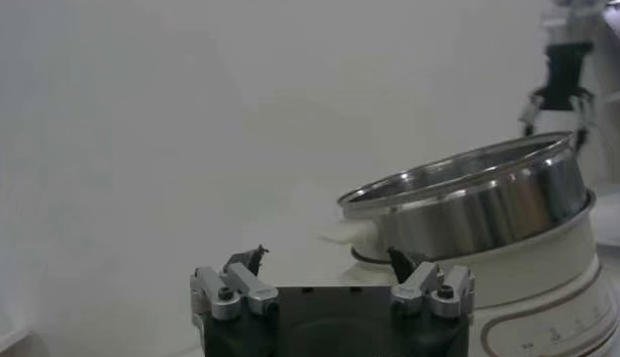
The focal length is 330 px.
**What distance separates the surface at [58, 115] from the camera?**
The depth is 0.627 meters.

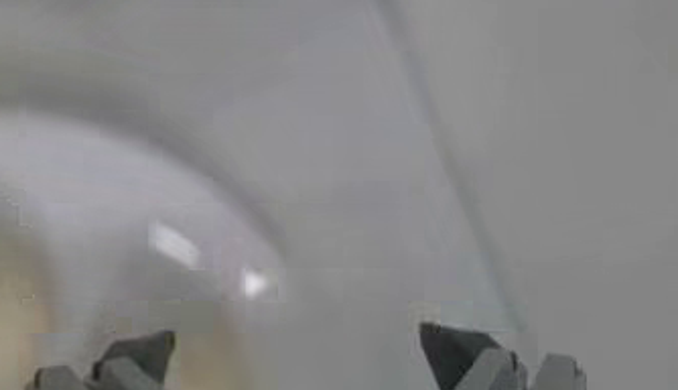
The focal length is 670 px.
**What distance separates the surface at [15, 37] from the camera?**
The depth is 0.361 meters.

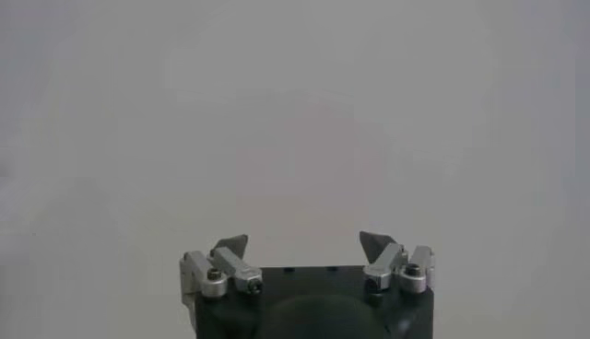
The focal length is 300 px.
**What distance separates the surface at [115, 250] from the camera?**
The depth is 0.502 meters.

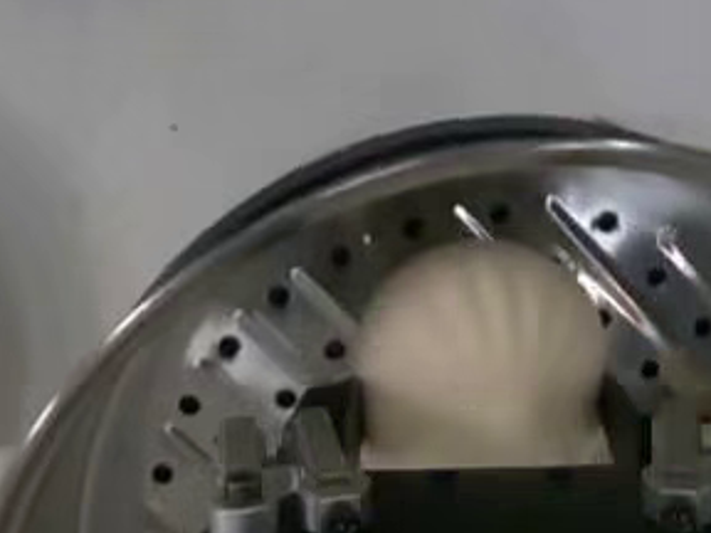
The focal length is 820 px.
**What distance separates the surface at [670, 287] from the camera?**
The depth is 0.256 meters.

